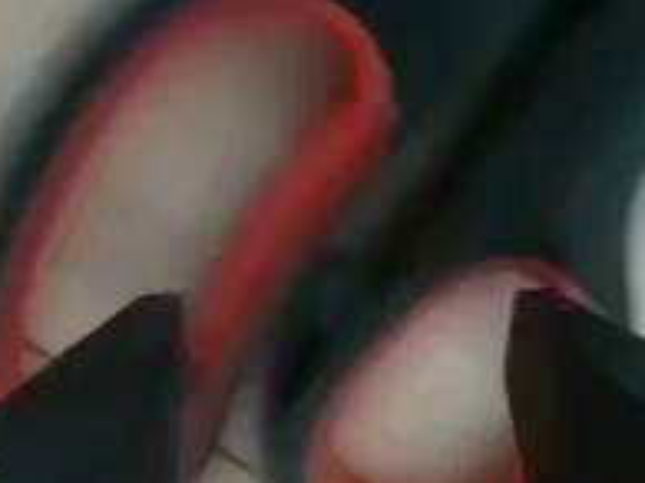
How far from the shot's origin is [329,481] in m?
0.111

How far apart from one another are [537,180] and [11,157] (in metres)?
0.047

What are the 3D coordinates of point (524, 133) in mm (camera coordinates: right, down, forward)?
(18, -10, 96)

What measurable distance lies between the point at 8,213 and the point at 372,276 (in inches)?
1.34

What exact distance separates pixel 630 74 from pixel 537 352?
0.027 meters

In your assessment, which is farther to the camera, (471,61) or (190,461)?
(190,461)

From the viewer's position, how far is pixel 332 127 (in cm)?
9.7

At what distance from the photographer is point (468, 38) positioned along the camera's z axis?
9.2 centimetres

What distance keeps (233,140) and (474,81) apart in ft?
0.073

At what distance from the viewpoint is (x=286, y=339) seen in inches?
4.14

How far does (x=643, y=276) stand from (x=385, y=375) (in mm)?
27

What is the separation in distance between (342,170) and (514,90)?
1.7 cm

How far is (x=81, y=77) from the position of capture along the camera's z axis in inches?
3.64

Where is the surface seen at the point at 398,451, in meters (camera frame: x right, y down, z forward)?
(0.008, 0.022, 0.115)

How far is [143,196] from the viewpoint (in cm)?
9.9

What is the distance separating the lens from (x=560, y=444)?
0.317 ft

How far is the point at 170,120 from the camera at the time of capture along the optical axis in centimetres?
9.6

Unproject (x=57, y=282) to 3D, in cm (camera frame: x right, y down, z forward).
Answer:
(-2.5, 0.4, 10.2)

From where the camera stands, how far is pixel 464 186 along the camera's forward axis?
99mm
